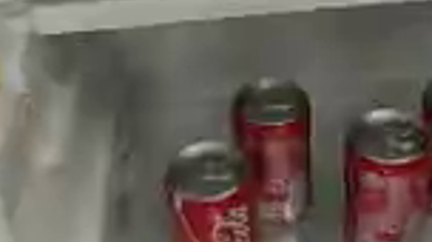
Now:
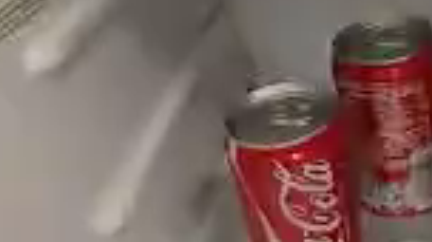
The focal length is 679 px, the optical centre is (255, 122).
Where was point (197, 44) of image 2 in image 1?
[111, 90]
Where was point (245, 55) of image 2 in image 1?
[134, 83]
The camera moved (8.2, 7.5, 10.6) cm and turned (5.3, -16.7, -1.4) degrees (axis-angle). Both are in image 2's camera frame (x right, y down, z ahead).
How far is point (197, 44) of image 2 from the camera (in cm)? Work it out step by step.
In image 1: (111, 90)
Lens distortion: small
With the camera's turn undone = (111, 90) rotated by (-5.3, 16.7, 1.4) degrees = (311, 152)
Parallax in x = 311 - 197 = 114 px
Pixels from centre = 311 - 255 = 56 px
Depth = (focal length × move right - pixels from centre × move ahead) / parallax = (679 × 8.2 - 56 × 10.6) / 114 = (5567.8 - 593.6) / 114 = 4974.2 / 114 = 43.6 cm
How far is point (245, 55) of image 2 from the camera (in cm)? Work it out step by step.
In image 1: (134, 83)
Lens distortion: small
With the camera's turn undone = (134, 83) rotated by (-5.3, 16.7, 1.4) degrees = (334, 146)
Parallax in y = 146 - 55 = 91 px
Pixels from centre = 146 - 122 = 24 px
Depth = (focal length × move down - pixels from centre × move ahead) / parallax = (679 × 7.5 - 24 × 10.6) / 91 = (5092.5 - 254.4) / 91 = 4838.1 / 91 = 53.2 cm
